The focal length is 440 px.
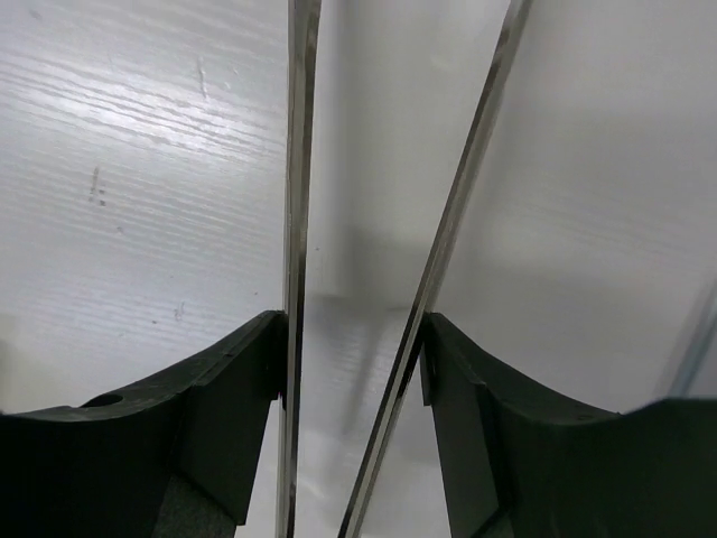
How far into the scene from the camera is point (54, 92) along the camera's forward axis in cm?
15.1

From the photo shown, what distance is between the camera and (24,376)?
0.581ft

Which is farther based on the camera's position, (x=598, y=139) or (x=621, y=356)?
(x=621, y=356)

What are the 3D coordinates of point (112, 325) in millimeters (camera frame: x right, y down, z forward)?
(-101, 24, 172)

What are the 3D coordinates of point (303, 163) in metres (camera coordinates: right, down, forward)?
(-0.023, -0.037, 0.157)

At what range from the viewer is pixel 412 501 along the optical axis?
194mm

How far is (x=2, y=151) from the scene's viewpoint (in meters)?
0.156

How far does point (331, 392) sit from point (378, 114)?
110mm

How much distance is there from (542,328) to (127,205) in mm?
165

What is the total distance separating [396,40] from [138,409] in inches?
5.31

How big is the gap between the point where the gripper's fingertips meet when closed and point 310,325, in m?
0.029

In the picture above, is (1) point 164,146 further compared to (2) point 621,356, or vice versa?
(2) point 621,356

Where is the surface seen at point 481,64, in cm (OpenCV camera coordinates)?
(3.9, -6.9, 14.9)

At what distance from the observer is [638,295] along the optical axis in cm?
17.1

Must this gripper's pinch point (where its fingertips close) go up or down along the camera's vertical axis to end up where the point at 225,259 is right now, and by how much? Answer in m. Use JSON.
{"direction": "up", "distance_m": 0.021}

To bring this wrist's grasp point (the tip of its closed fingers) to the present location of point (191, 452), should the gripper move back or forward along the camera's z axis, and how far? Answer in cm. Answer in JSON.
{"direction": "back", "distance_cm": 7.0}

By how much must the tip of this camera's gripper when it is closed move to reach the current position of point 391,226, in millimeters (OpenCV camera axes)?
(14, -33, 14)

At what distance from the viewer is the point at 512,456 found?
2.37 inches

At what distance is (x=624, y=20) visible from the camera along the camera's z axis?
146 mm

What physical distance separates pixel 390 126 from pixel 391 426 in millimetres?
119

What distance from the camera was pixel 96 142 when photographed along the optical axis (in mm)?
155

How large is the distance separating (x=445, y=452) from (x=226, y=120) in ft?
0.419

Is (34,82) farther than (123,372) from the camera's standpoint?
No

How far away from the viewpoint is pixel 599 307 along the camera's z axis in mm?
172

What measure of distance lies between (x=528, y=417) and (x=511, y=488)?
0.011 metres
